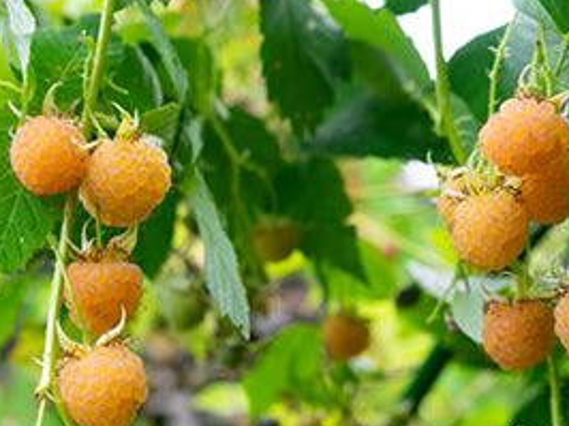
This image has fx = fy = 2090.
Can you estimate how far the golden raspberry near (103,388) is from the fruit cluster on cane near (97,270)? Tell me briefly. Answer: ~32 mm
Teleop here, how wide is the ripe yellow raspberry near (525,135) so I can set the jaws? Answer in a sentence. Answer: I'd say 19 mm.
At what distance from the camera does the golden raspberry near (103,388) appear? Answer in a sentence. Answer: The depth is 424 mm.
